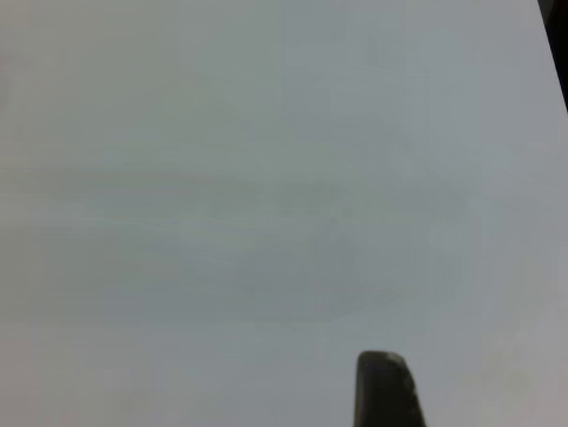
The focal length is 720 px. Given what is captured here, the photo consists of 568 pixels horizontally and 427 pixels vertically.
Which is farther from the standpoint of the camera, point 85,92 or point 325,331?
point 85,92

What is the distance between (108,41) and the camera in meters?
0.59

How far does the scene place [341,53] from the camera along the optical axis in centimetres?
60.7

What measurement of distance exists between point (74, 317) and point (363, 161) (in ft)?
0.79

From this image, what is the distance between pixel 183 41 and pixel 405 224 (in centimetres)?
23.9

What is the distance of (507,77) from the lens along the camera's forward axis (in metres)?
0.61

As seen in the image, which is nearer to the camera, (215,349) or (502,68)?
(215,349)

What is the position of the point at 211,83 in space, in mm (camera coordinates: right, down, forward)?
(-58, -106, 579)

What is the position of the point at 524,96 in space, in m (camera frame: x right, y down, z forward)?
(0.196, -0.096, 0.600)

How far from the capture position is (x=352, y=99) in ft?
1.92

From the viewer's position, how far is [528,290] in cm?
51.5

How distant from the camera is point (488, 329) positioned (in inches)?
19.59

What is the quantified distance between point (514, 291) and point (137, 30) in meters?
0.36

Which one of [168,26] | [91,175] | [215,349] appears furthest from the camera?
[168,26]

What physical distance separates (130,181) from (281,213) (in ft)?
0.38

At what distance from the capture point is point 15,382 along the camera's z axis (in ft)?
1.48

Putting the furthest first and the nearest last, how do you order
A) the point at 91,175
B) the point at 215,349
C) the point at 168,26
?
1. the point at 168,26
2. the point at 91,175
3. the point at 215,349

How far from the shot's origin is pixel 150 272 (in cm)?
49.4

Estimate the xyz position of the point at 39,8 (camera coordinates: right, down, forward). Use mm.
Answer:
(-207, -173, 601)

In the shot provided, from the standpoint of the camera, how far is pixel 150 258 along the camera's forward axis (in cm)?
49.9

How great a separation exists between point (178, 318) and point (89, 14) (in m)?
0.28

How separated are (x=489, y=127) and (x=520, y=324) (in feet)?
0.54

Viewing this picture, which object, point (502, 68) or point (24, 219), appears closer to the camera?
point (24, 219)
